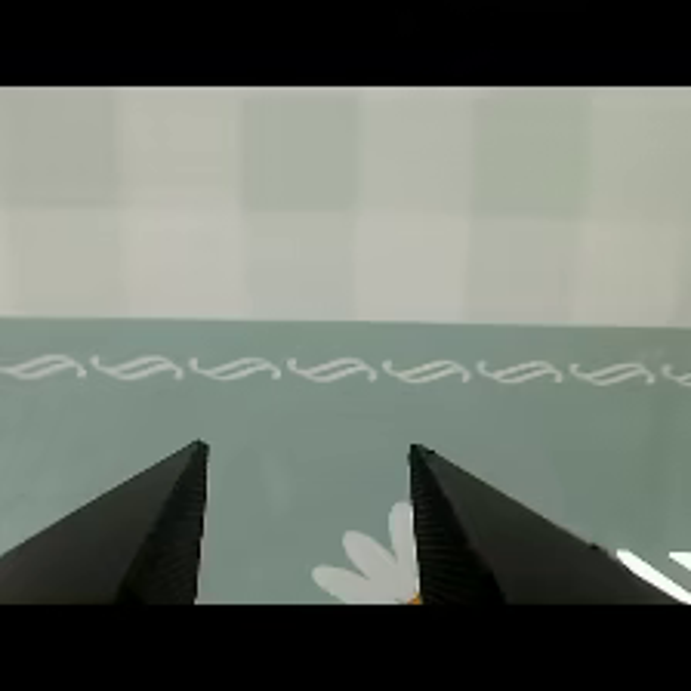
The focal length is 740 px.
The camera sees the point at (x=677, y=417) at a depth of 29.2 centimetres.
Weighing the point at (x=667, y=442) against the point at (x=202, y=118) for camera distance, the nearer is the point at (x=202, y=118).
From where the picture was taken, the point at (x=334, y=408) is about 28.3 centimetres away.
The camera sees the point at (x=414, y=174) at a depth of 26.4 centimetres.
The point at (x=235, y=303) sits 27.2 centimetres from the camera.
The estimated depth of the point at (x=621, y=137) from the camera is 26.5 centimetres.
The point at (x=235, y=303) and the point at (x=414, y=174) sit about 7.9 centimetres from each other.
